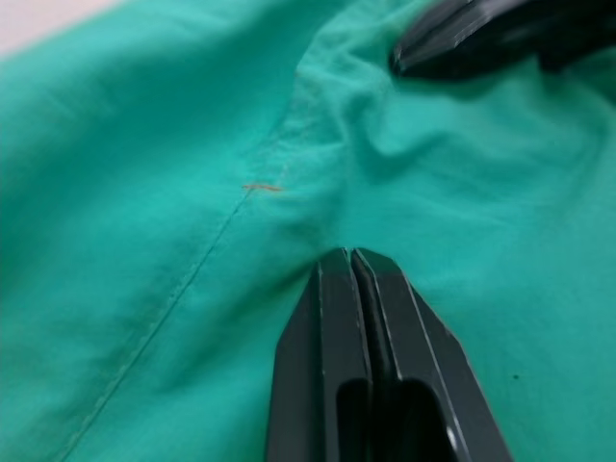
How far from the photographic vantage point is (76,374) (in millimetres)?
71

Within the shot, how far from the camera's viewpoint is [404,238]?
0.328 ft

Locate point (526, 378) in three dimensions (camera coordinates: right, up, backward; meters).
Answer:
(0.047, -0.032, -0.079)

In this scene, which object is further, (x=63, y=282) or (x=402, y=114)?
(x=402, y=114)

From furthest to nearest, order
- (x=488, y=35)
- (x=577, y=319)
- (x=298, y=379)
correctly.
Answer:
(x=488, y=35) > (x=577, y=319) > (x=298, y=379)

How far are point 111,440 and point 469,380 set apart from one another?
6.4 centimetres

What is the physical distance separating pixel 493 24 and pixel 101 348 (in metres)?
0.141

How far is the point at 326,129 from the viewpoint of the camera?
0.339 feet

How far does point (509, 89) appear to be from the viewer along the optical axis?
130mm

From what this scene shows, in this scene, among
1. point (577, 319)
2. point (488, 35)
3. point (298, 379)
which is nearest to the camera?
point (298, 379)

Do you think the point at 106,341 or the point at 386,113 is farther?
the point at 386,113

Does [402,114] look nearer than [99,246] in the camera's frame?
No

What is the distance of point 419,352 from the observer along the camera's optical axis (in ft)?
0.201

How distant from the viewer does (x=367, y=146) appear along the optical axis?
0.346ft

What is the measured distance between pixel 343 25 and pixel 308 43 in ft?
0.051

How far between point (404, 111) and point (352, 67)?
0.021m

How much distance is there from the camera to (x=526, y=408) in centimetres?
7.6

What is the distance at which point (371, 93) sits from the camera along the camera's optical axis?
0.113 meters

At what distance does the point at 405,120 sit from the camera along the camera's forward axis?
0.375 feet

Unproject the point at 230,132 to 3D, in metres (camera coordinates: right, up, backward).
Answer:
(-0.021, 0.026, -0.101)

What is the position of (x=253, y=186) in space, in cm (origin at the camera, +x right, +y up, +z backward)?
(-1.3, 1.1, -9.3)

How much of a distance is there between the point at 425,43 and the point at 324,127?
0.166 ft

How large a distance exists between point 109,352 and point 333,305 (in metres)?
0.045
